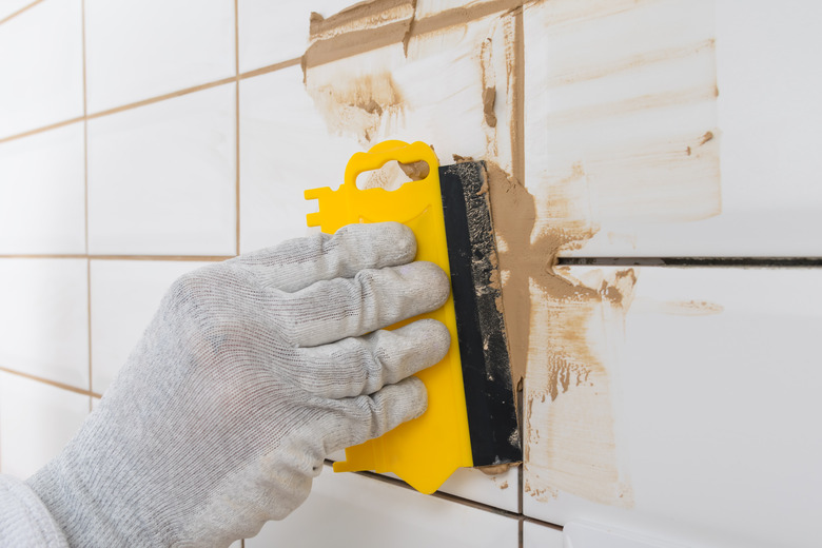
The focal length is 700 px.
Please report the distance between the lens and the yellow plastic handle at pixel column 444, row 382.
29.5 cm.

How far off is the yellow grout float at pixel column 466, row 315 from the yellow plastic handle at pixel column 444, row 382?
2.9 cm.

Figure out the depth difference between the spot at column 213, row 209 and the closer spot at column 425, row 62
9.1 cm.

